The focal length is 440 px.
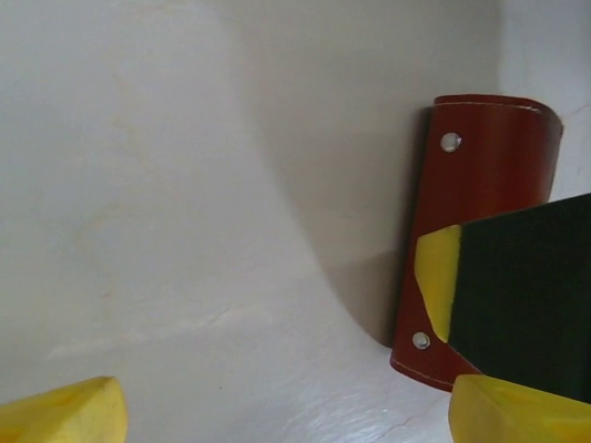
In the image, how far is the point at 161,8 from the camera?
10.5 cm

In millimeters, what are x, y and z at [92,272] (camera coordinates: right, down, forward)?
(-51, 13, 106)

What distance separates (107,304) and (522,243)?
106 millimetres

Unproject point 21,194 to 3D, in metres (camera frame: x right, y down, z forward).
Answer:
(-0.061, -0.006, 0.095)

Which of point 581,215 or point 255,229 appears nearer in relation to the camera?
point 581,215

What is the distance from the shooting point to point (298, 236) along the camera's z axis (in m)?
0.14

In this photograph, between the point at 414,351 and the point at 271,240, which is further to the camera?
the point at 414,351

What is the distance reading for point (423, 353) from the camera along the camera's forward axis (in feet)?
0.53

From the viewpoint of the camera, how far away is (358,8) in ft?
0.46

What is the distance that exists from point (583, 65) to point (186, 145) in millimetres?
217

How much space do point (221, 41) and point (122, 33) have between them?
0.083ft

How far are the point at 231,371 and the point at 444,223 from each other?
8.9 centimetres

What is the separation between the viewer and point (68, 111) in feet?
0.32

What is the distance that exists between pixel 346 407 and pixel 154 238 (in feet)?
0.35

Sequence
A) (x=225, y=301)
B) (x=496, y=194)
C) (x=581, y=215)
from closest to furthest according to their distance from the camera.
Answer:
(x=581, y=215), (x=225, y=301), (x=496, y=194)

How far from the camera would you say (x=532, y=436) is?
65mm

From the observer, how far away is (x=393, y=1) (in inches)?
5.80

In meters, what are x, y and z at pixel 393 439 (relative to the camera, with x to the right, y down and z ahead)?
(0.044, 0.098, 0.194)

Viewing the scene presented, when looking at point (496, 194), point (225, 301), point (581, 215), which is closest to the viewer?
point (581, 215)

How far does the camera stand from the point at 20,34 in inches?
3.54

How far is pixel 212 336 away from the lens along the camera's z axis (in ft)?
0.42

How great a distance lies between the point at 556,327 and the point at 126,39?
121 mm
